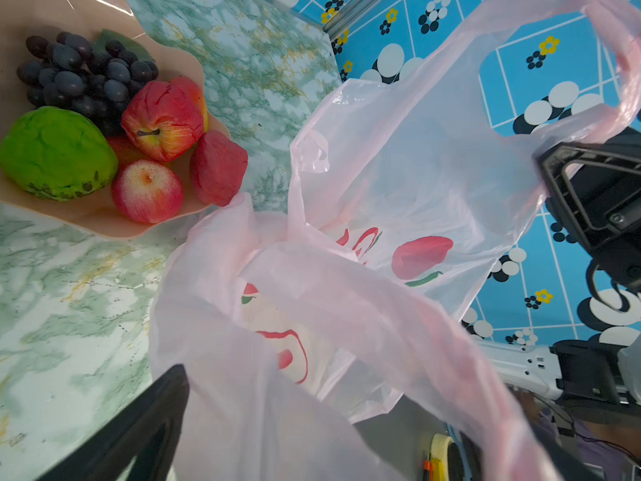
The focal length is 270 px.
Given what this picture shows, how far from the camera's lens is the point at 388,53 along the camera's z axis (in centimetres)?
71.5

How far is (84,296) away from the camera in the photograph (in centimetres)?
27.8

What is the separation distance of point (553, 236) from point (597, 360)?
30.0 centimetres

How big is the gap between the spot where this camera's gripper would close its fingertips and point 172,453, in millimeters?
50

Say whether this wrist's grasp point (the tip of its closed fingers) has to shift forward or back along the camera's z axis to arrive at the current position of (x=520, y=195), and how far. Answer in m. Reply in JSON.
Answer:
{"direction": "forward", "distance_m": 0.085}

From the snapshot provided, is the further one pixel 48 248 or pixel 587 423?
pixel 587 423

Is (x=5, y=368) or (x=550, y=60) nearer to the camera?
(x=5, y=368)

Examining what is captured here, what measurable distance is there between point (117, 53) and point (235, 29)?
28.9 centimetres

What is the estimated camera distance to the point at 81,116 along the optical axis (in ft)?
0.734

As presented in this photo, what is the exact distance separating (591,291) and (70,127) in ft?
2.980

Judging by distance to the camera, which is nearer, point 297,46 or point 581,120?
point 581,120

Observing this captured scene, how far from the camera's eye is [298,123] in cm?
57.7

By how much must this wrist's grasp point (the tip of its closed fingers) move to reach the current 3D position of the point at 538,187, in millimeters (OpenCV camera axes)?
(144, -77, 78)

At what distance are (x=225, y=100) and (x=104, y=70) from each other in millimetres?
208

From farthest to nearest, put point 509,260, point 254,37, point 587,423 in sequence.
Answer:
point 509,260
point 254,37
point 587,423

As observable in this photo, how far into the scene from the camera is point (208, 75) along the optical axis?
1.391ft

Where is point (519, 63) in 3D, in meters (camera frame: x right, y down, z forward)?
(0.435, -0.361, 0.570)

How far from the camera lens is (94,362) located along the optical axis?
278 millimetres

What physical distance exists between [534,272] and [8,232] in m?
0.906

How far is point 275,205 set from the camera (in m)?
0.495

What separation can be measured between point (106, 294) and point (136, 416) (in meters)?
0.285

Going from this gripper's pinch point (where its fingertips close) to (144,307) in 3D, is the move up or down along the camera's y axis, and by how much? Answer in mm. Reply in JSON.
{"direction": "down", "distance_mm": 27}

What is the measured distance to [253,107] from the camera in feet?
1.599

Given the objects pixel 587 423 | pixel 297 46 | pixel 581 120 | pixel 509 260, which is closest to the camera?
pixel 581 120

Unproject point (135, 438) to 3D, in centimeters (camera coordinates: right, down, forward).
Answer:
(-4.7, 4.7, 7.2)

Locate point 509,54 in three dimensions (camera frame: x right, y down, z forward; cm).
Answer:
(41.8, -38.4, 57.6)

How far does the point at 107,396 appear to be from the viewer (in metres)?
0.283
